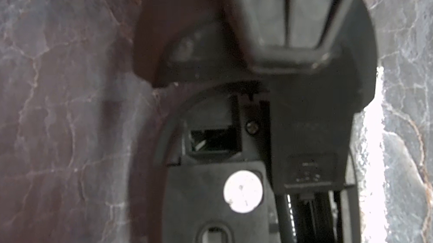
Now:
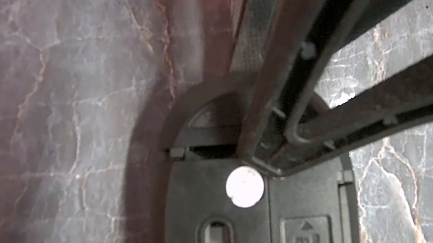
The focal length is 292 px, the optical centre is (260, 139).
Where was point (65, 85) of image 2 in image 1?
[57, 87]
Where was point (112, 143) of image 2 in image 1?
[104, 135]
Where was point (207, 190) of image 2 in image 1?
moved
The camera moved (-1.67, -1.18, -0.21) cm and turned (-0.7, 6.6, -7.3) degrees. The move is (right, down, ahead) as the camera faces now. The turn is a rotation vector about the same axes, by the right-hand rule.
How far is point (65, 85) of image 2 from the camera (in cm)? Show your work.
Match in image 1: (57, 87)
Lens distortion: small
With the camera's turn undone = (57, 87) rotated by (0.7, -6.6, 7.3) degrees = (12, 48)
Shift in x = 12 − 65 = -53 px
Pixels from centre = 12 − 260 = -248 px
Depth = (focal length × move right − pixels from centre × move ahead) / shift = (292 × (-1.67) − (-248) × (-0.21)) / (-53) = (-487.64 − 52.08) / (-53) = -539.72 / (-53) = 10.2 cm
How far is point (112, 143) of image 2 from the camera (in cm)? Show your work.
Match in image 1: (104, 135)
Lens distortion: small
With the camera's turn undone = (104, 135) rotated by (0.7, -6.6, 7.3) degrees = (60, 108)
Shift in x = 60 − 112 = -52 px
Pixels from centre = 60 − 260 = -200 px
Depth = (focal length × move right − pixels from centre × move ahead) / shift = (292 × (-1.67) − (-200) × (-0.21)) / (-52) = (-487.64 − 42) / (-52) = -529.64 / (-52) = 10.2 cm
